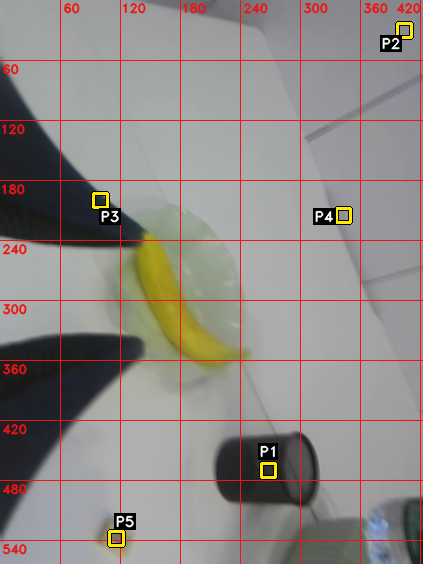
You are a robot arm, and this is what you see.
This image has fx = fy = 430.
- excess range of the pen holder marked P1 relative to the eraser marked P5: 8.8 cm.
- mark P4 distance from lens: 108.8 cm.
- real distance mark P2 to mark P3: 101.4 cm.
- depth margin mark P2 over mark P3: 79.5 cm.
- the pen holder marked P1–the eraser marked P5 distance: 17.9 cm.
